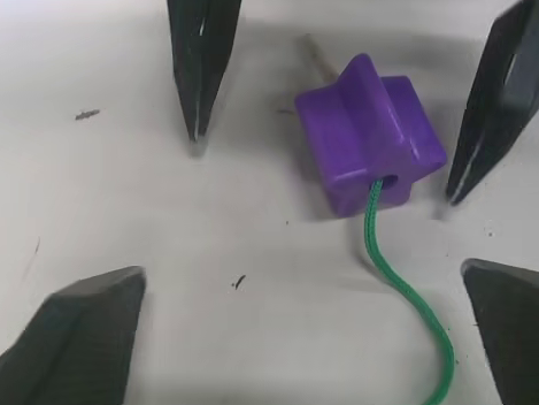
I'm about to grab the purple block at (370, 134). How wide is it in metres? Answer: 0.032 m.
